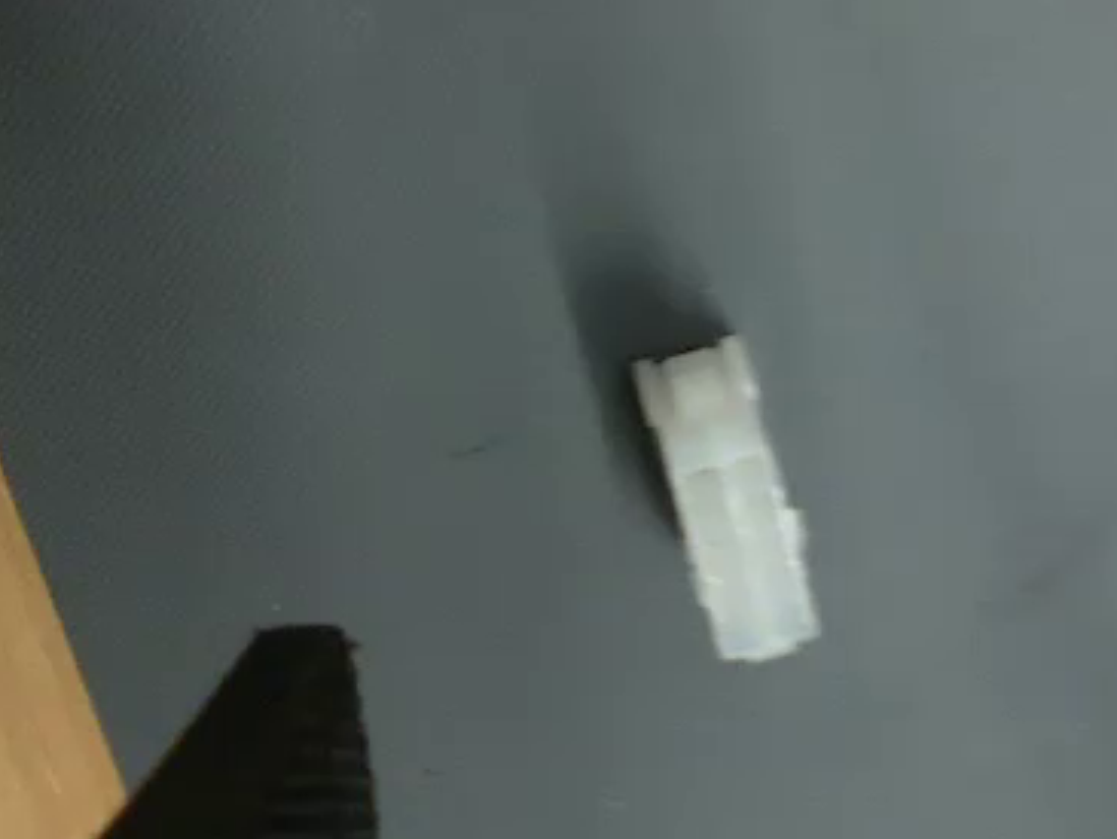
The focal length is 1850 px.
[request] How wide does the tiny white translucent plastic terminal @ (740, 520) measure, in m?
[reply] 0.011 metres.
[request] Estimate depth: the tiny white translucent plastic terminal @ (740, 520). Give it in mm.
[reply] 186 millimetres.
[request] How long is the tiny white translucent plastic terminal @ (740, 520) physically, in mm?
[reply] 32 millimetres.
